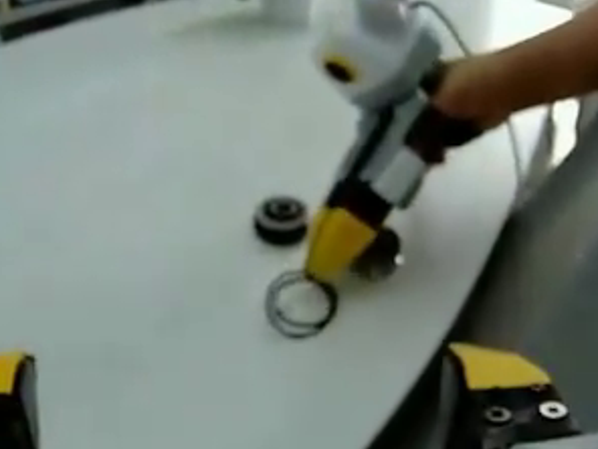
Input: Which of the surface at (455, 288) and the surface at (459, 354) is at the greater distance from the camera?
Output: The surface at (455, 288).
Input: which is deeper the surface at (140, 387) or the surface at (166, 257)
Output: The surface at (166, 257).
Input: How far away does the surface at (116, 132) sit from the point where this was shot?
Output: 472 millimetres.
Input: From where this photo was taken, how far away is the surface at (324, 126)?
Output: 491 millimetres.
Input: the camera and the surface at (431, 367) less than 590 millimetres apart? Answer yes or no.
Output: Yes.
